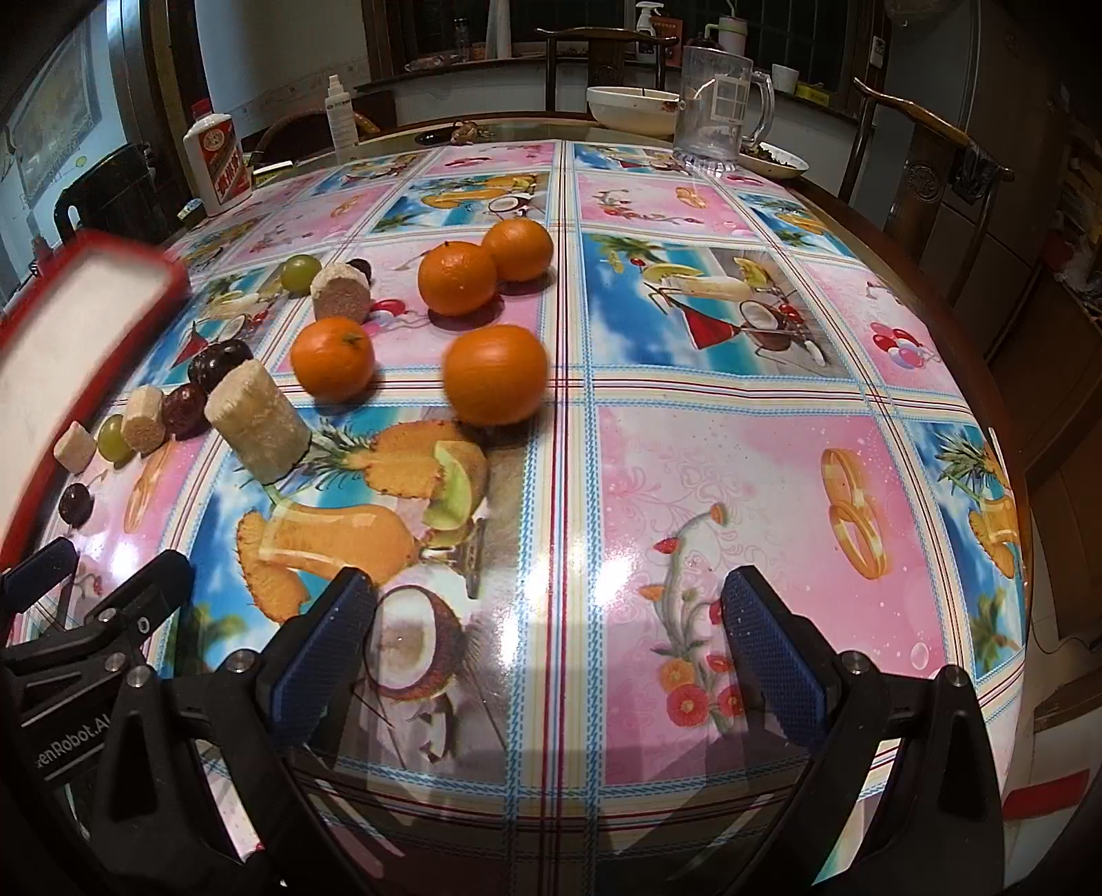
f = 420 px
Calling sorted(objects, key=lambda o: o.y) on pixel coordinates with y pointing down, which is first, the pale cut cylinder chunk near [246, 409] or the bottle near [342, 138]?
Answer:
The bottle.
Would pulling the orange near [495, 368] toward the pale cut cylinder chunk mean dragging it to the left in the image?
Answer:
Yes.
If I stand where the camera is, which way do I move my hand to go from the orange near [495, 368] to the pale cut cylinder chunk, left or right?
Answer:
Left.
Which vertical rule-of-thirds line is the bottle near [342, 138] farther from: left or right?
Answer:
Right.
